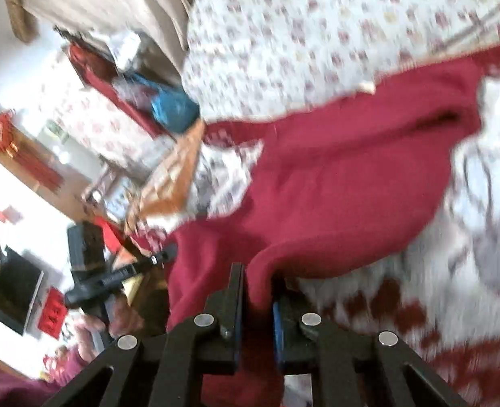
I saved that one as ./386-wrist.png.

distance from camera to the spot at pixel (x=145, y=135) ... 1.54m
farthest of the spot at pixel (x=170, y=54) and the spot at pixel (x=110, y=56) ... The spot at pixel (x=110, y=56)
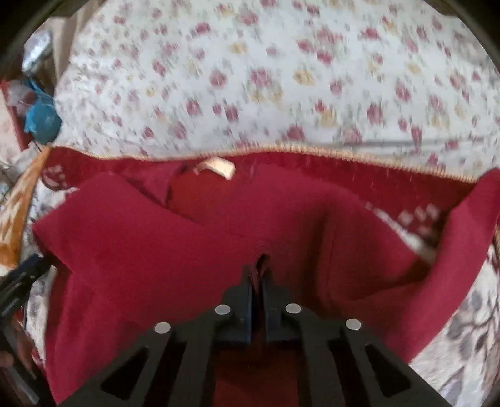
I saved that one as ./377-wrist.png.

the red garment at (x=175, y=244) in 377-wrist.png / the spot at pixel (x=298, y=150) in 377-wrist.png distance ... 0.19m
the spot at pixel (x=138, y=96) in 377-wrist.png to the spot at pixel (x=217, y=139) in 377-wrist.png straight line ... 0.20m
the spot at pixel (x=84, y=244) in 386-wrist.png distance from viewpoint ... 0.27m
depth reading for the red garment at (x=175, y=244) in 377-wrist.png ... 0.16m
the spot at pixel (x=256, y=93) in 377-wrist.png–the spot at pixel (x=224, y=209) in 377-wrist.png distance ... 0.17m
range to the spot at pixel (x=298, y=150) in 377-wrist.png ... 0.24m
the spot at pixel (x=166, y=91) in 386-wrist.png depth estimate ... 1.14m
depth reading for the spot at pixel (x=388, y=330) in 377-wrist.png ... 0.07m
